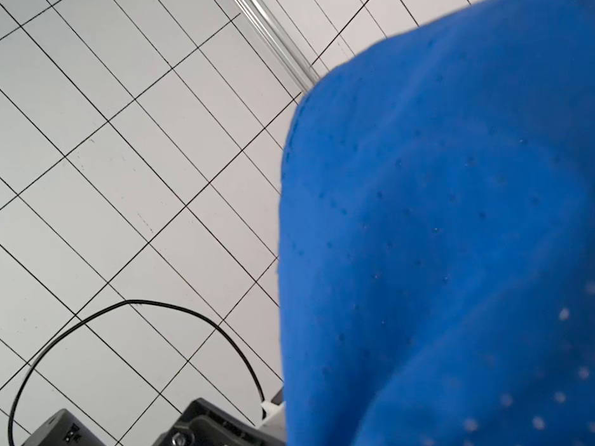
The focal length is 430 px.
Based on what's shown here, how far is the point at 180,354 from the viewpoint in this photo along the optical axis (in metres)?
0.682

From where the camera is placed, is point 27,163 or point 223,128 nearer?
point 27,163

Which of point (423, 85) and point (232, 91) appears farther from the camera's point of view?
point (232, 91)

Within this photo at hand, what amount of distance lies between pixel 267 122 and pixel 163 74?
7.34 inches

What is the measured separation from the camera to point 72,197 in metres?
0.647

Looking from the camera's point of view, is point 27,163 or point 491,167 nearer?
point 491,167

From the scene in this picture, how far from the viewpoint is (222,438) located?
0.544ft

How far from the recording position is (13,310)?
601 millimetres

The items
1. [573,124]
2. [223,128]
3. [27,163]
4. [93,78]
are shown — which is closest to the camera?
[573,124]

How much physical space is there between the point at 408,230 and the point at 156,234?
0.669 m

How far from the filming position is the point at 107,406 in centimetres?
63.2

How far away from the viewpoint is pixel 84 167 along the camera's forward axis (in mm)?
658

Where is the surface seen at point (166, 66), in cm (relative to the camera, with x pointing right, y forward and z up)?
(-21.5, 72.5, 24.0)

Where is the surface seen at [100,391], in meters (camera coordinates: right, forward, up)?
(-0.291, 0.631, -0.234)

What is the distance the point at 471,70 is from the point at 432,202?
0.060ft

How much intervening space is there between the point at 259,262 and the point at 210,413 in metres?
0.567

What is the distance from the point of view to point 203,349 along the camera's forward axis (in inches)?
27.45

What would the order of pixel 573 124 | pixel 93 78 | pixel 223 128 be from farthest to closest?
pixel 223 128 → pixel 93 78 → pixel 573 124

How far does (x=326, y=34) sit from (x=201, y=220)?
0.355 metres

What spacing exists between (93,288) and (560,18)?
686 mm

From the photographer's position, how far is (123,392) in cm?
64.3

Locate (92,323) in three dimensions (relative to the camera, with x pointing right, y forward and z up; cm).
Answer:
(-30.4, 63.6, -14.1)

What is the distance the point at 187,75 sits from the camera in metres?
0.738
